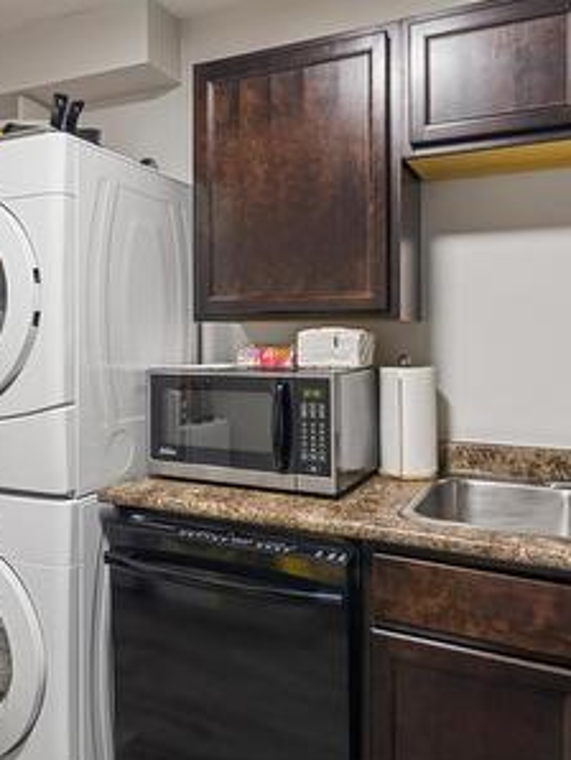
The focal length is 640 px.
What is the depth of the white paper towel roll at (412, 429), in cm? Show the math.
Endpoints: (408, 366), (409, 479)
Real size ≈ 32.8 cm
Apparent size = √((409 − 408)² + (479 − 366)²) = 113 px
Depth = focal length × real size ÷ apparent size = 640 × 32.8 ÷ 113 = 185.8 cm
